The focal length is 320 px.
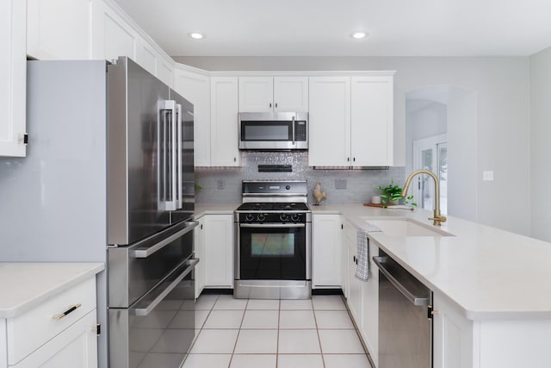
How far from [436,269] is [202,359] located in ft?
5.57

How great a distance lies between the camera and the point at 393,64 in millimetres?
3627

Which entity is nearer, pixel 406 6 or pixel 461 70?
pixel 406 6

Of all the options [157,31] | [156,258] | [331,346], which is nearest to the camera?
[156,258]

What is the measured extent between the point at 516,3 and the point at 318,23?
60.7 inches

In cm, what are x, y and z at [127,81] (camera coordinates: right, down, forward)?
(-63, -44, 135)

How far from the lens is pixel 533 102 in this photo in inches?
141

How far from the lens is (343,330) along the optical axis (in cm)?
251

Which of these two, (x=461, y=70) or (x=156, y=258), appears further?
(x=461, y=70)

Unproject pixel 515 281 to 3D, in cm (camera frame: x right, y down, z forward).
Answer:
(77, 31, 102)

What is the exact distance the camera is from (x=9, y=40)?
1.24 meters

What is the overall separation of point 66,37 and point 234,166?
2014mm

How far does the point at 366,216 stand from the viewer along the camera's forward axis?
2699mm

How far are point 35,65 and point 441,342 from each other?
187 centimetres

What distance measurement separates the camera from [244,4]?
250 centimetres

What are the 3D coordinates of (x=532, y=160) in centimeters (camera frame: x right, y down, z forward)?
(293, -26, 361)

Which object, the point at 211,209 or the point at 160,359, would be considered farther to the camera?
the point at 211,209

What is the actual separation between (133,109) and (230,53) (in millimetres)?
2401

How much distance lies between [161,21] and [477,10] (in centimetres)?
267

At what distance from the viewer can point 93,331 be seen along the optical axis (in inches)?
51.1

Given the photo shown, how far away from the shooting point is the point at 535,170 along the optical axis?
3576 millimetres

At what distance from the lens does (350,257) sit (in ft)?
8.56

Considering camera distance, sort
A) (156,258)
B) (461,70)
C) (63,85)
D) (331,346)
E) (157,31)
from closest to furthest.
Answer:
(63,85), (156,258), (331,346), (157,31), (461,70)
